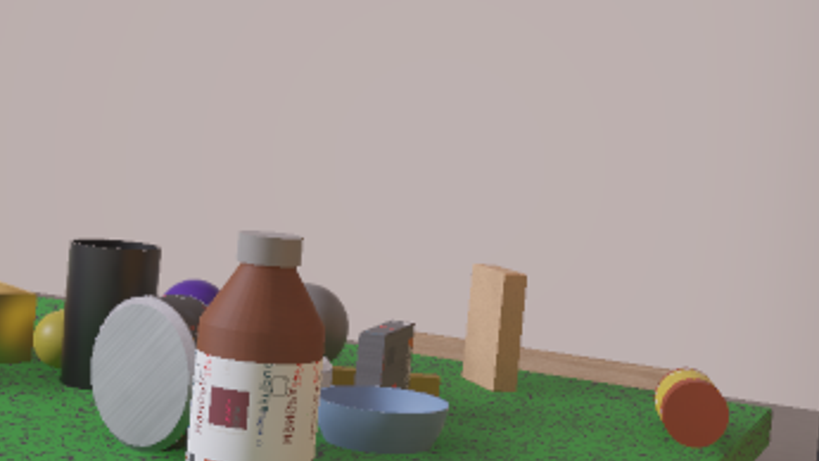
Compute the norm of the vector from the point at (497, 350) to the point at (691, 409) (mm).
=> 183 millimeters
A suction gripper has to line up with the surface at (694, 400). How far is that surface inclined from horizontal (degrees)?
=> 90 degrees
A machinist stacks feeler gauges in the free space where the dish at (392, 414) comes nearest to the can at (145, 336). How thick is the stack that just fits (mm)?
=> 75 millimeters
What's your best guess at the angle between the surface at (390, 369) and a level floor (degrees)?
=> 89 degrees
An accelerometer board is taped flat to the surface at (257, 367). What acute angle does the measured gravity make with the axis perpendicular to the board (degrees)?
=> 89 degrees
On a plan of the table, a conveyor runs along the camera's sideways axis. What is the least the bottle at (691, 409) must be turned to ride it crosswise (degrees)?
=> 3 degrees
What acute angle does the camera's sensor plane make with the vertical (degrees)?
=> 4 degrees
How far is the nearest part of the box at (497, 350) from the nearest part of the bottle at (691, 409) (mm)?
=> 111 millimeters
